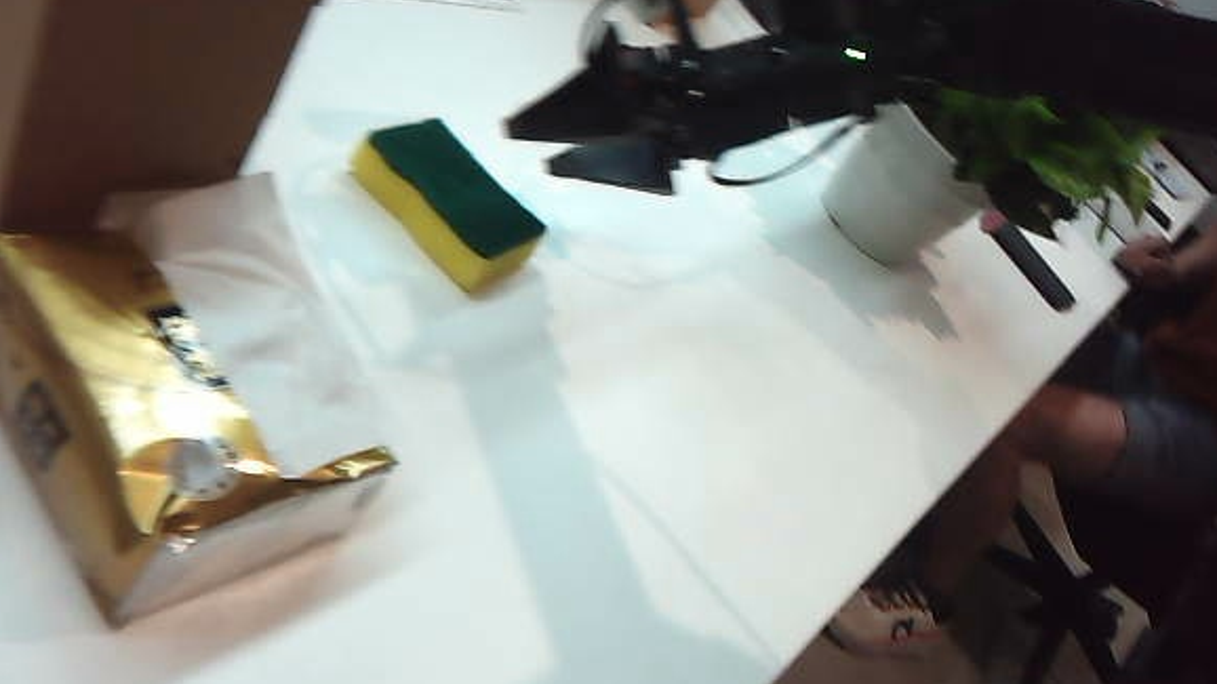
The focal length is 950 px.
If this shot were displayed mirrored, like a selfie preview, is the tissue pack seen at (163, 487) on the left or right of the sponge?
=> right
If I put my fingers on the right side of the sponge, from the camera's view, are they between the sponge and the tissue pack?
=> no
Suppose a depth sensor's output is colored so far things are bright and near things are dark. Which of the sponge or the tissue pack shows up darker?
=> the tissue pack
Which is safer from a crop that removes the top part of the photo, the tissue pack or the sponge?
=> the tissue pack
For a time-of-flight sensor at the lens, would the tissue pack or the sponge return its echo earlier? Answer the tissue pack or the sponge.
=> the tissue pack
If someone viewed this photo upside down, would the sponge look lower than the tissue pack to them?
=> yes
